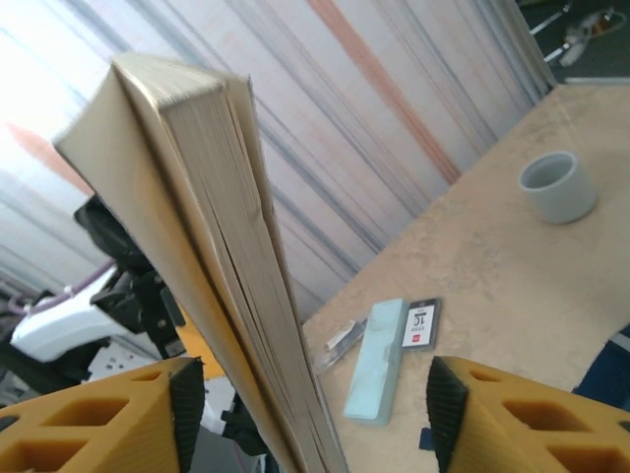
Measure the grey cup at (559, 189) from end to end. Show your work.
True size ≈ 9.4 cm
Edge pixels: (539, 158), (578, 218)
Size in pixels = sqrt((578 - 539)^2 + (218 - 158)^2) = 72 px
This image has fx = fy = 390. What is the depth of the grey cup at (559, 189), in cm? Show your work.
Distance = focal length * true size / size in pixels = 390 * 9.4 / 72 = 50.9 cm
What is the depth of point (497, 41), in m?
0.710
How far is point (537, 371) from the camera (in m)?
0.426
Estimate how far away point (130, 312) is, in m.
0.351
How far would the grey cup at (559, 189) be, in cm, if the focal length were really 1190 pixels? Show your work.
Distance = focal length * true size / size in pixels = 1190 * 9.4 / 72 = 155.4 cm
